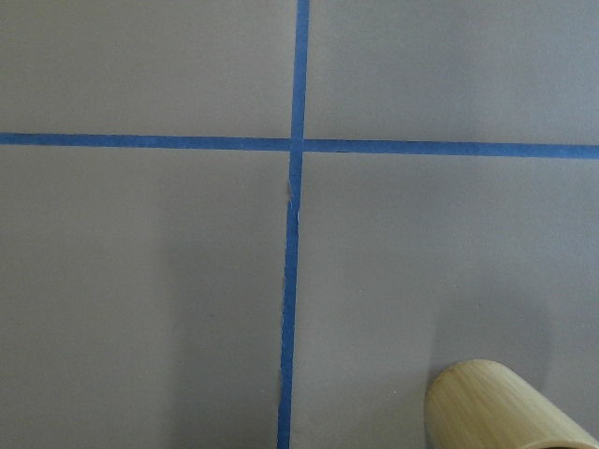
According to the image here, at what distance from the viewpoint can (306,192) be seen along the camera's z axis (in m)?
0.342

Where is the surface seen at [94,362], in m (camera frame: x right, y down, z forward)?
(-0.168, 0.114, 0.354)

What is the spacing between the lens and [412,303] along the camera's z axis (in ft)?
1.096

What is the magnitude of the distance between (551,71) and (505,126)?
0.054 meters

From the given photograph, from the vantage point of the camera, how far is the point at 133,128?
35.3 cm

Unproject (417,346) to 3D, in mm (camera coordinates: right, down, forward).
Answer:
(90, 95, 333)

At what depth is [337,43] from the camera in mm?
341

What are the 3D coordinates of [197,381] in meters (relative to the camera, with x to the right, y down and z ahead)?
(-0.082, 0.127, 0.347)

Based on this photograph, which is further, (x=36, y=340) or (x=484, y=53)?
(x=36, y=340)

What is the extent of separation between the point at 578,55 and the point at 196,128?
300mm

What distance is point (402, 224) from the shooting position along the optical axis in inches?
13.20

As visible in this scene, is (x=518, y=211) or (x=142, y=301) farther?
(x=142, y=301)

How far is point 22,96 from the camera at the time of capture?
0.360m

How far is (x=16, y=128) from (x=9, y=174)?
0.039 meters

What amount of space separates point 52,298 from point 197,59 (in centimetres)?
23.0

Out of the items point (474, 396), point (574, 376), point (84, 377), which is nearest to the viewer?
point (474, 396)

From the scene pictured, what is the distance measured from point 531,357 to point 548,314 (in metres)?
0.035

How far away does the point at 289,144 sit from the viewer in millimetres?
343

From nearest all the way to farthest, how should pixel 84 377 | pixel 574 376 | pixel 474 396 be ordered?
1. pixel 474 396
2. pixel 574 376
3. pixel 84 377

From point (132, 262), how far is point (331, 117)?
7.82 inches

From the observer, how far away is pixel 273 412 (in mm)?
341

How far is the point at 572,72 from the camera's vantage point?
327mm

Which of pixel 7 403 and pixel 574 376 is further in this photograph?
pixel 7 403
